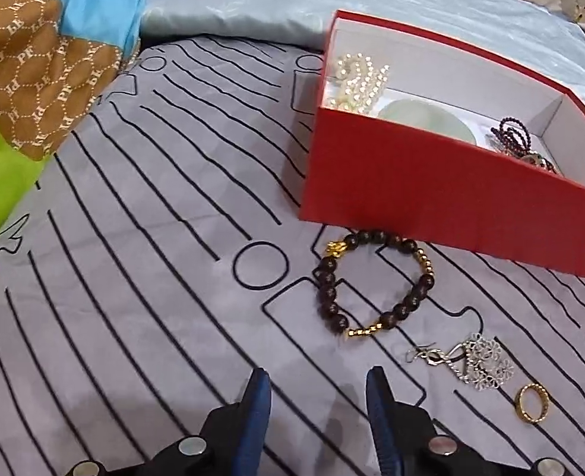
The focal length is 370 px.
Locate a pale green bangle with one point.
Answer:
(427, 118)

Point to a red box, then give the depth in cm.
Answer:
(465,192), 15.5 cm

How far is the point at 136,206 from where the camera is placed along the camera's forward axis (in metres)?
0.178

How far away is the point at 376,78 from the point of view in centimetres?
26.0

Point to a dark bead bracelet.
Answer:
(372, 285)

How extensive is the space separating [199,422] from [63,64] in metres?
0.363

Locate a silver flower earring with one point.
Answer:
(477, 362)

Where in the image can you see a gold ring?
[531, 401]

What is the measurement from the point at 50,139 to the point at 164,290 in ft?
0.798

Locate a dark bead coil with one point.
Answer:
(515, 132)

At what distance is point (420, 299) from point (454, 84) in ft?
0.733

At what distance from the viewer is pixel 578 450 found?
11.7 centimetres

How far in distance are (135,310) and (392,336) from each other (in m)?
0.112

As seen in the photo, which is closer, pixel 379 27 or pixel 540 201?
pixel 540 201

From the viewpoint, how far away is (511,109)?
286 millimetres

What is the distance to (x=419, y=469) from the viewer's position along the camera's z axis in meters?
0.065

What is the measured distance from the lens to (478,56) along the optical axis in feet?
0.849

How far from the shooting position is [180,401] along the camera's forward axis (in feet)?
0.403

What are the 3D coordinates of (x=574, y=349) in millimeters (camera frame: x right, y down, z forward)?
(157, 58, 153)

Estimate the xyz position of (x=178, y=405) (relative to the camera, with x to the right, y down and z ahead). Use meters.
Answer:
(-0.044, 0.061, 0.122)

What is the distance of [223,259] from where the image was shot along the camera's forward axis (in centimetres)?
16.4

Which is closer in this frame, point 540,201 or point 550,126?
point 540,201

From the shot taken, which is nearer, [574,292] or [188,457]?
[188,457]
